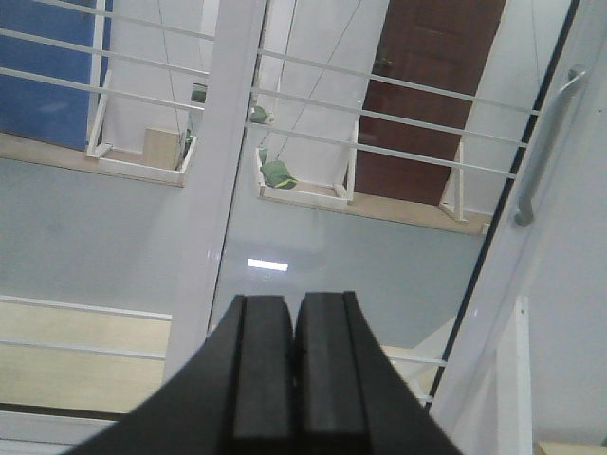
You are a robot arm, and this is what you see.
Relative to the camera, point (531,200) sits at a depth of 39.6 in.
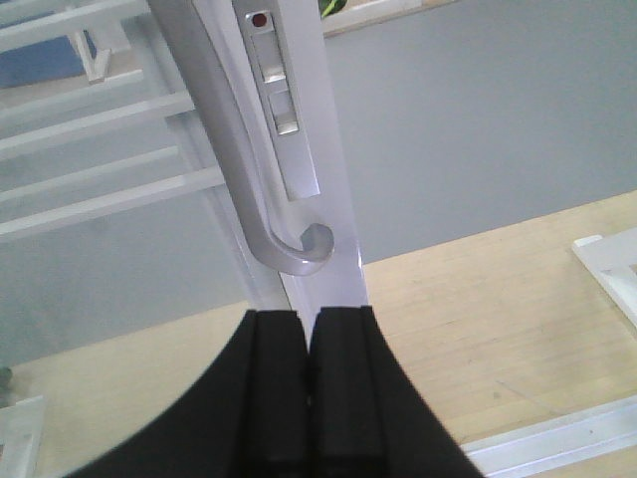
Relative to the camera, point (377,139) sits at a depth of 71.2 in.
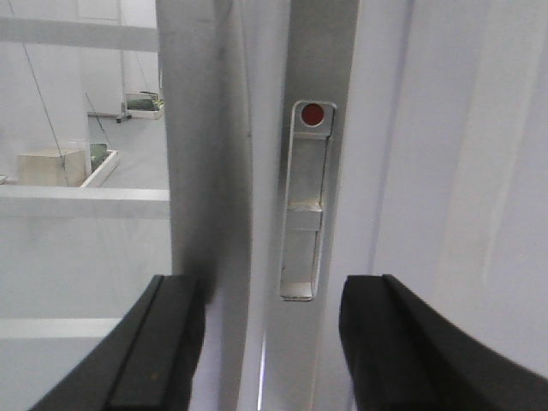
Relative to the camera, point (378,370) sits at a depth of 3.0 in.
